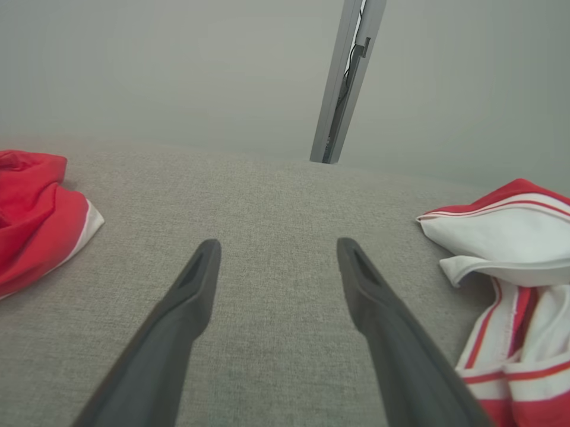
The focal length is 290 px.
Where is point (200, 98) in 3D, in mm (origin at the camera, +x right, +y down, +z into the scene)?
(-173, -237, 602)

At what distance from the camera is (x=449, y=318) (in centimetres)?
19.0

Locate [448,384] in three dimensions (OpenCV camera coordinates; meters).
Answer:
(0.031, 0.032, 0.053)

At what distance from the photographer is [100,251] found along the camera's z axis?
0.193 metres

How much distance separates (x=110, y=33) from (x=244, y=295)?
0.601 m

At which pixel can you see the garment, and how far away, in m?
(545,296), 0.172 m

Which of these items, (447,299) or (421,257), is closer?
(447,299)

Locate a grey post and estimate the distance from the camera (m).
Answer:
(346, 77), 0.588 m

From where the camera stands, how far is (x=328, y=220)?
0.263 metres

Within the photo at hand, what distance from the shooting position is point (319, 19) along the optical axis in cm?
52.2

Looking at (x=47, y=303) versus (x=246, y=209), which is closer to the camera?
(x=47, y=303)

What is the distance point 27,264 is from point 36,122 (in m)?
0.670

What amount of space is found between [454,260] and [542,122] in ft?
2.055

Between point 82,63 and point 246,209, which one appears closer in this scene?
point 246,209

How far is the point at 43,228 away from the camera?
0.591 feet

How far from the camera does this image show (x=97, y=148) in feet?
1.086

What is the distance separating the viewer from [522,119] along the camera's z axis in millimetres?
609

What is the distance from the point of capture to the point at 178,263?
7.67 inches

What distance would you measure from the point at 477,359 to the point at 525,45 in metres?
0.647
